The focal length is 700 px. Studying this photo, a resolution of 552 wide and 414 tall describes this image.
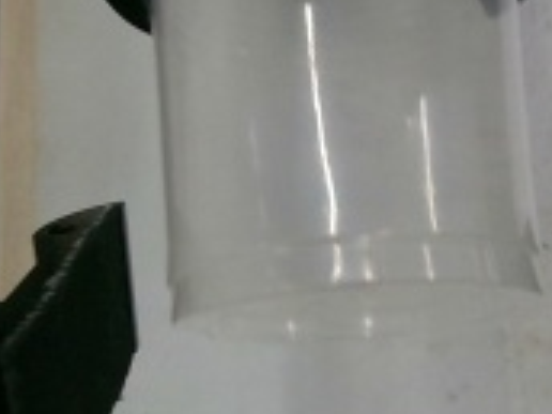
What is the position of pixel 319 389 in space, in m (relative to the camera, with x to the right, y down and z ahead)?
(0.013, 0.053, 0.202)

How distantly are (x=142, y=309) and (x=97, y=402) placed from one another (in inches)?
4.14

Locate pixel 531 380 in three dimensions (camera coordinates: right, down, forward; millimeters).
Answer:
(75, 51, 203)

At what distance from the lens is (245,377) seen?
203 mm

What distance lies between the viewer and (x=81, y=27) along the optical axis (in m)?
0.227

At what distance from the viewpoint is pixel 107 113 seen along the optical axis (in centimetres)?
22.0

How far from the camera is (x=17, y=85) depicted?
0.730 ft

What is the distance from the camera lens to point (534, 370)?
20.3 centimetres

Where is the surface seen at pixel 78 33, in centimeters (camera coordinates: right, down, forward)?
(-6.3, -5.6, 22.6)

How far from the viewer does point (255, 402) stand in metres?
0.201

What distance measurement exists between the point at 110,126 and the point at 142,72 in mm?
20

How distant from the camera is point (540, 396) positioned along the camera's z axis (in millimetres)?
202

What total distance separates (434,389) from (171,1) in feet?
0.462

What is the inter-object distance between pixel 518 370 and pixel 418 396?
31mm

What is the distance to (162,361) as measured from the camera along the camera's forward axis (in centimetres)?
20.3

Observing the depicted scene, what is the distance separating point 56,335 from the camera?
0.086 meters
